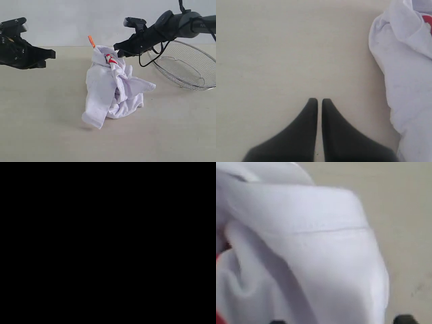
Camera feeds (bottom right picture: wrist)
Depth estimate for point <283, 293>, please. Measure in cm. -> Approx. 14.4 cm
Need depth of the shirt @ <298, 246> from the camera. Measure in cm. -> Approx. 13.9 cm
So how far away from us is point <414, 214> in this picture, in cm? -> Approx. 20.5 cm
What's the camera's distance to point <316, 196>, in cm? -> Approx. 14.3 cm
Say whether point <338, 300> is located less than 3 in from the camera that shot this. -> No
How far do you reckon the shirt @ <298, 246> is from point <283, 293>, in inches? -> Approx. 0.7 in
